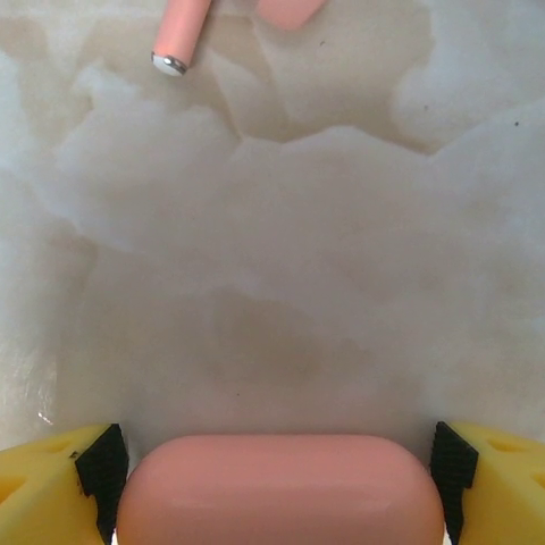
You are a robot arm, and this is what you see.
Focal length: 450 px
tool tip to the pink earbud near column 183, row 27, distance please
I need it in inches. Leave out the unit.
=> 3.2
What's the z-distance of the pink charging case near column 279, row 494 from the camera, in inches? Leave out the unit.
=> 2.9
